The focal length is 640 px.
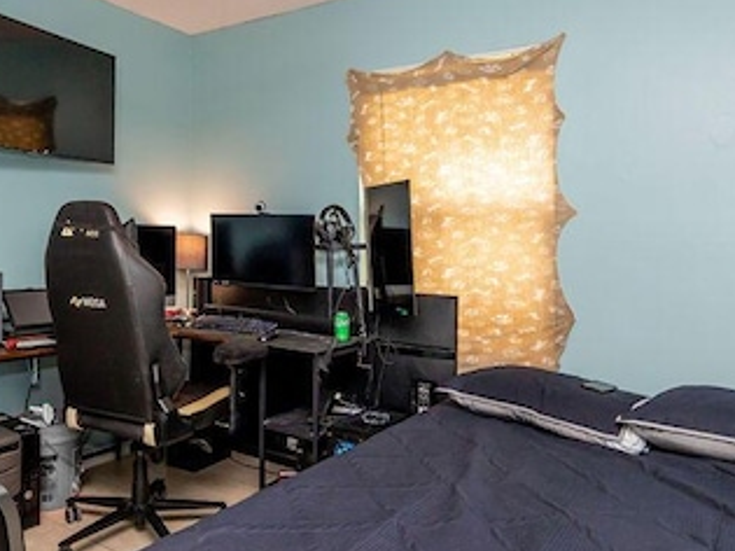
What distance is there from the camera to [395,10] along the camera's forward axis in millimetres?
3429

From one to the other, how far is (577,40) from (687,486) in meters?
1.94

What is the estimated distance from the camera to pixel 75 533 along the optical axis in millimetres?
2398

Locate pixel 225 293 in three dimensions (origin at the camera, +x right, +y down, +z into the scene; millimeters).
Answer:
(-860, 111, 3728)

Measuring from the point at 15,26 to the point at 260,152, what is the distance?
1440 mm

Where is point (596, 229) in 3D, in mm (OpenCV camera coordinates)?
(950, -179, 2940)

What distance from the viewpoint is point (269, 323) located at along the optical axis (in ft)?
11.0

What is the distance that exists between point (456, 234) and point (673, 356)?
41.9 inches

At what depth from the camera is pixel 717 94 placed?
8.94ft

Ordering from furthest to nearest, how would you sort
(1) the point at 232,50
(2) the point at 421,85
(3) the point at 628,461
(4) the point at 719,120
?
(1) the point at 232,50, (2) the point at 421,85, (4) the point at 719,120, (3) the point at 628,461

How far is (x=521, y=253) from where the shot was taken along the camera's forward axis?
10.1 ft

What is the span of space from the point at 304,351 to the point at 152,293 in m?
0.82

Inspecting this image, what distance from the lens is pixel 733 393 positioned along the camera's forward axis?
2.32 meters

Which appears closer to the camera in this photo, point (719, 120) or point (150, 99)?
point (719, 120)

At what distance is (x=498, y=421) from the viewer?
2.43m

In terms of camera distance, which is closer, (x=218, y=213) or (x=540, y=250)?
(x=540, y=250)

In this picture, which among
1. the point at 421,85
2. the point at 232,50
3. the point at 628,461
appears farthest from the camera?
the point at 232,50

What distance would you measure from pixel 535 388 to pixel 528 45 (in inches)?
62.0

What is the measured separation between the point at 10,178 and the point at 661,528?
310 cm

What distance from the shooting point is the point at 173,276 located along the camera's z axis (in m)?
3.74

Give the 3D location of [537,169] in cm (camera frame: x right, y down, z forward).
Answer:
(73, -46, 306)

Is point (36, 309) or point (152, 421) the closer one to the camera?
point (152, 421)

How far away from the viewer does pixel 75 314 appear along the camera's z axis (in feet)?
7.63
